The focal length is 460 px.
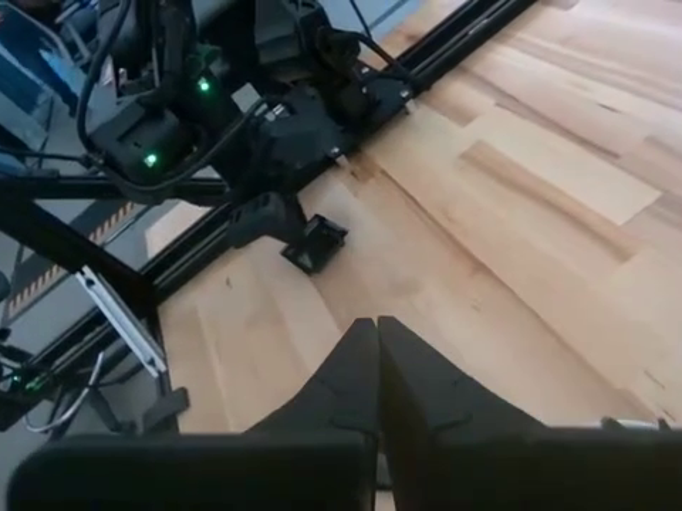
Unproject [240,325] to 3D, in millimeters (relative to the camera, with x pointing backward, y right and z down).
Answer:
(-502, -109, 77)

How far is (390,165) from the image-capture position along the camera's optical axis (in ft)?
1.743

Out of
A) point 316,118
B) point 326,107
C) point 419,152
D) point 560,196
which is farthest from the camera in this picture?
point 326,107

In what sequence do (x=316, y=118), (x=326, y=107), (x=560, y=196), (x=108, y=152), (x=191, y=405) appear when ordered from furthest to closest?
(x=326, y=107) → (x=191, y=405) → (x=316, y=118) → (x=560, y=196) → (x=108, y=152)

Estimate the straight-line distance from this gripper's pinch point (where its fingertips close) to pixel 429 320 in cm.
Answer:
29.2

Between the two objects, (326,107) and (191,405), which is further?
(326,107)

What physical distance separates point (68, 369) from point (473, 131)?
591 millimetres

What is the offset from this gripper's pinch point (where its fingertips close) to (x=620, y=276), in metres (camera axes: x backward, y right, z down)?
(-0.227, 0.194, -0.004)

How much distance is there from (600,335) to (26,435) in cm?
232.4

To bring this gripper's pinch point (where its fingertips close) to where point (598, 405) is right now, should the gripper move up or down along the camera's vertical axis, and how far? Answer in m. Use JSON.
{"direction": "down", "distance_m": 0.077}

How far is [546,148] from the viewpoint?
0.435m

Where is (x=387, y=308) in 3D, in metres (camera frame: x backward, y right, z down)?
(-0.420, 0.042, 0.048)

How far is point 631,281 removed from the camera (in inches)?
12.99

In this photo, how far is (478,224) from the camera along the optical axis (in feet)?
1.389

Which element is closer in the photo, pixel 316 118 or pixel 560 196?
pixel 560 196

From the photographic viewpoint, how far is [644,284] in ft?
1.065

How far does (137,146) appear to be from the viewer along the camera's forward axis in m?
0.354

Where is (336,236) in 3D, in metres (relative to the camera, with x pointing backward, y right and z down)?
(-0.489, -0.005, -0.020)

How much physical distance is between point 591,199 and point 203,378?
16.01 inches

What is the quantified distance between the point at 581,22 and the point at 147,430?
64.0cm

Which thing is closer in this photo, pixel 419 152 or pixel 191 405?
pixel 191 405

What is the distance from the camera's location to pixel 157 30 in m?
0.343

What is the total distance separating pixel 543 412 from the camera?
0.310 meters

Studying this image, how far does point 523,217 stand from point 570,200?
39 mm

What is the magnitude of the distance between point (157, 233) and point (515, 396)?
0.561m

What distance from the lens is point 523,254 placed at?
1.259 ft

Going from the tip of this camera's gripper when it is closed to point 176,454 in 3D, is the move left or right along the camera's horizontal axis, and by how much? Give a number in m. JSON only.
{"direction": "left", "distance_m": 0.021}
